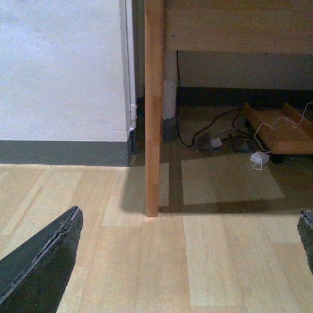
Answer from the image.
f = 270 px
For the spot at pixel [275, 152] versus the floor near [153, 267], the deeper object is the spot at pixel [275, 152].
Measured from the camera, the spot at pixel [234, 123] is 144.1 cm away.
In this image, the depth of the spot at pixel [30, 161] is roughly 111.0 cm.
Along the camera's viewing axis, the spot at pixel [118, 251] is 73.1 cm out.
